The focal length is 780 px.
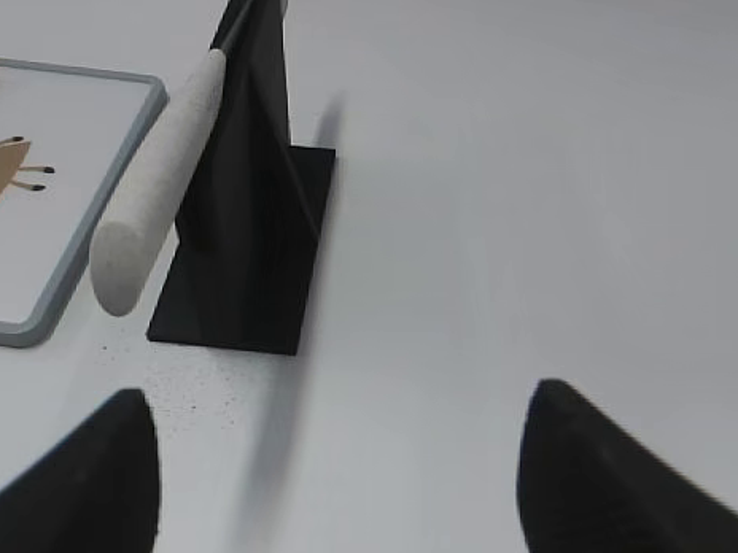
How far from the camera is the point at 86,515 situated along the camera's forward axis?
0.089 metres

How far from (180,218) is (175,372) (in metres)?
0.097

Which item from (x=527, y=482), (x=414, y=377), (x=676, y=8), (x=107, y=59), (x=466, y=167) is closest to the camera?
(x=527, y=482)

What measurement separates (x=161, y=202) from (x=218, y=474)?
14.8cm

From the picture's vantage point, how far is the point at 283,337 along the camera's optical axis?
40.6cm

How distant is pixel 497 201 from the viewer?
48.0 cm

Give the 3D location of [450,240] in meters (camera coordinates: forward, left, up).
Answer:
(0.458, -0.048, 0.021)

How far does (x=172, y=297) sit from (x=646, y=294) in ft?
0.853

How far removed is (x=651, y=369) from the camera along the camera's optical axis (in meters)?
0.405

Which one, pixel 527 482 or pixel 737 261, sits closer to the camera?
pixel 527 482

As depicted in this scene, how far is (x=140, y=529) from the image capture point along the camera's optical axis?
109mm

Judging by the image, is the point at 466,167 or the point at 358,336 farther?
the point at 466,167

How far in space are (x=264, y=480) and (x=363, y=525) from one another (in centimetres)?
5.0

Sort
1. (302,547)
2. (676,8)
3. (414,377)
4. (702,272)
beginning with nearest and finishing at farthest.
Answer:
1. (302,547)
2. (414,377)
3. (702,272)
4. (676,8)

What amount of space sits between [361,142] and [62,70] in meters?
0.214

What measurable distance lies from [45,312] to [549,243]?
282 mm

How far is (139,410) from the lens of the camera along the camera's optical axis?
0.353ft

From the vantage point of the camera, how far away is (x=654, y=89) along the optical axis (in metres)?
0.556

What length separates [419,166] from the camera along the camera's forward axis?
498mm

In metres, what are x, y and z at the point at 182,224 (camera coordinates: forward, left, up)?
(0.336, 0.081, 0.022)

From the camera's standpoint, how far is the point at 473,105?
1.770ft

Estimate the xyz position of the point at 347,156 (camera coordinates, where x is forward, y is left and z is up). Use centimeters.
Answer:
(50.2, 1.4, 7.7)

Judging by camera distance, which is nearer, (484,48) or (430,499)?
(430,499)
